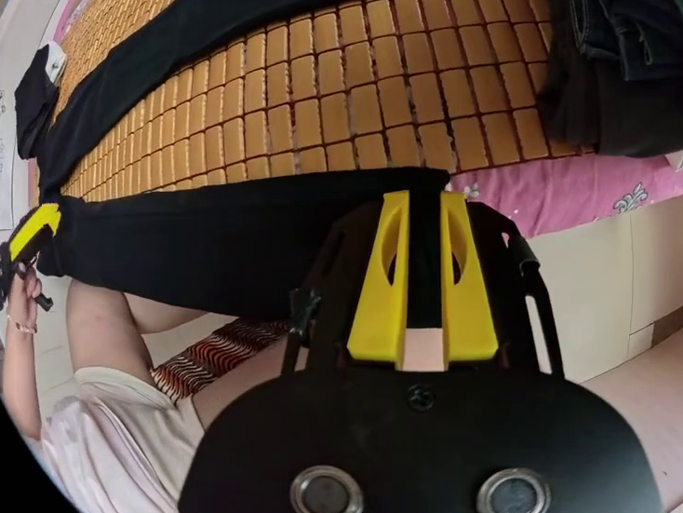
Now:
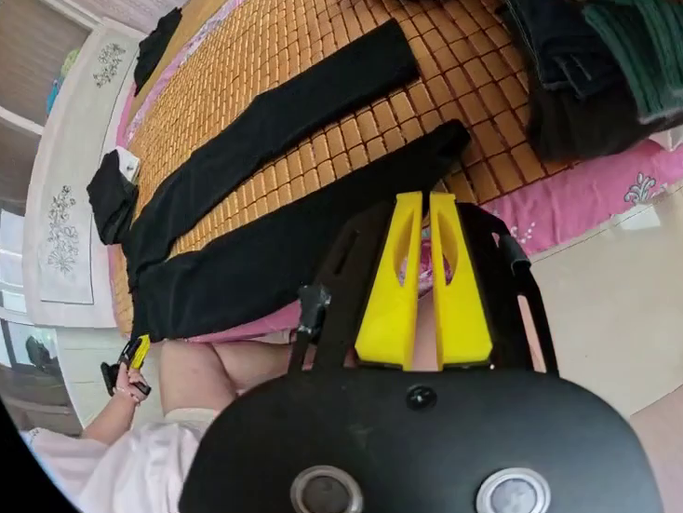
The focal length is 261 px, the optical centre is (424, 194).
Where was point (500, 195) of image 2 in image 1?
[487, 167]
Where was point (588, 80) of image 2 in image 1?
[646, 63]
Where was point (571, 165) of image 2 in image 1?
[580, 152]
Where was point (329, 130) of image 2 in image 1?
[273, 30]
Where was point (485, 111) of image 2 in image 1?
[490, 53]
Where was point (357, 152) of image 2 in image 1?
[303, 64]
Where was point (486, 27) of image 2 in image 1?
out of view
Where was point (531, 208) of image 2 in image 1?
[521, 190]
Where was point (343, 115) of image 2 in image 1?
[296, 14]
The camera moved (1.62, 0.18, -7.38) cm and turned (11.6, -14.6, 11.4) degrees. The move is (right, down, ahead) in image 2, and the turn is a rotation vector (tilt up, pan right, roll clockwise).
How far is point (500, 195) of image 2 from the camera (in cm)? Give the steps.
In image 1: (487, 167)
Lens distortion: small
With the camera's turn undone = (487, 167) rotated by (-11.6, 14.6, -11.4) degrees = (561, 200)
Parallax in x = 561 - 500 = 61 px
Pixels from centre = 561 - 424 = 137 px
Depth = (focal length · move right - pixels from centre · move ahead) / parallax = (261 · 1.62 - 137 · (-7.38)) / 61 = (422.82 - (-1011.06)) / 61 = 1433.88 / 61 = 23.5 cm
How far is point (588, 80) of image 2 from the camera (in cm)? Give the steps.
In image 1: (646, 63)
Lens distortion: too large to triangulate
Estimated depth ≈ 16.7 cm
